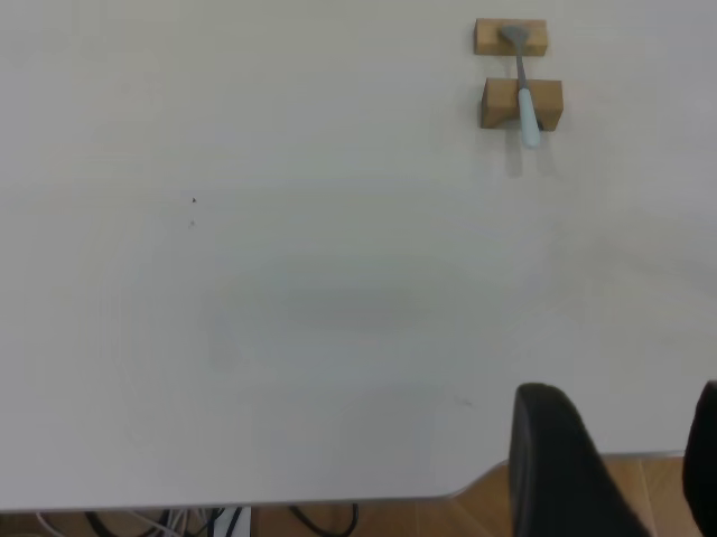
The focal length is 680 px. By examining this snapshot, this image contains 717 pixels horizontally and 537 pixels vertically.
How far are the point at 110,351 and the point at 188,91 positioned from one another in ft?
0.791

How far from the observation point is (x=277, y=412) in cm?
47.3

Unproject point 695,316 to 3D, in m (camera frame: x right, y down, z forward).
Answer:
(0.239, 0.029, 0.504)

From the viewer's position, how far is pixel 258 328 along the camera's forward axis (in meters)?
0.501

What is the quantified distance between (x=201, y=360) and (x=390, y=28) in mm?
349

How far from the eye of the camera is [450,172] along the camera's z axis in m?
0.560

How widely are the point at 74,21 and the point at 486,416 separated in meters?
0.507

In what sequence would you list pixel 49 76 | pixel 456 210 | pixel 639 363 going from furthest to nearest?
pixel 49 76 > pixel 456 210 > pixel 639 363

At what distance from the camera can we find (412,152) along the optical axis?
0.570 meters

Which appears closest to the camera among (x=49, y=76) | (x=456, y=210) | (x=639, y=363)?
(x=639, y=363)

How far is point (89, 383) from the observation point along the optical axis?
48.3cm

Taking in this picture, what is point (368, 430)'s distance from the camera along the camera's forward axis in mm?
468

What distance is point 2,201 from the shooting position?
0.549 metres

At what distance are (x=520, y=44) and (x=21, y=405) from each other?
0.491 m

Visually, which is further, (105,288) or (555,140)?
(555,140)

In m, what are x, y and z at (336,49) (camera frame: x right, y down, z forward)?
(-0.026, -0.204, 0.619)

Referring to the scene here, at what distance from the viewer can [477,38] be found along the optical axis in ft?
2.004

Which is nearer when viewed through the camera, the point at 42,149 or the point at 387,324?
the point at 387,324

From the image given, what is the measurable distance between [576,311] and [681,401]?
9.2 centimetres

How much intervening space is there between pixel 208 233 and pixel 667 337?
350 mm

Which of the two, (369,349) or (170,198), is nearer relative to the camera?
(369,349)

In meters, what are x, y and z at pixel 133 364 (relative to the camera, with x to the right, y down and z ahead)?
(-0.164, 0.062, 0.489)

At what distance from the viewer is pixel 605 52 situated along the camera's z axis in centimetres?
61.7
